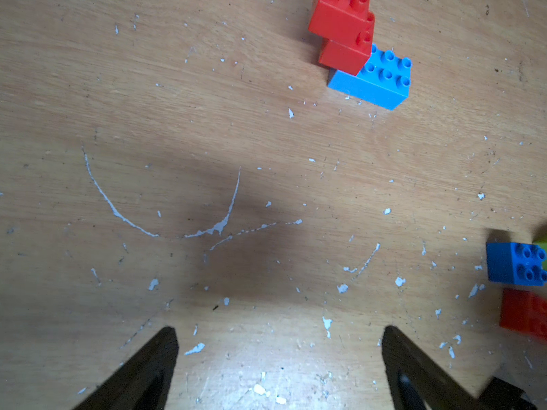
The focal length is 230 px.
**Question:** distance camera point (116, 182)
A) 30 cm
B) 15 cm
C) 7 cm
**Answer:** B

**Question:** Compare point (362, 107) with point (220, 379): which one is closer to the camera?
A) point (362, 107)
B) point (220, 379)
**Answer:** B

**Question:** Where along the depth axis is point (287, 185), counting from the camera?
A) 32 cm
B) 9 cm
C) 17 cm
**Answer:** C

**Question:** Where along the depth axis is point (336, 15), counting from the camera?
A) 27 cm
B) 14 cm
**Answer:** B

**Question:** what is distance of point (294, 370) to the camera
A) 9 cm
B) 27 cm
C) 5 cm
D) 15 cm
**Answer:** D

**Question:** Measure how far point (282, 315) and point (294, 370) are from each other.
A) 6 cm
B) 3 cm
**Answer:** B

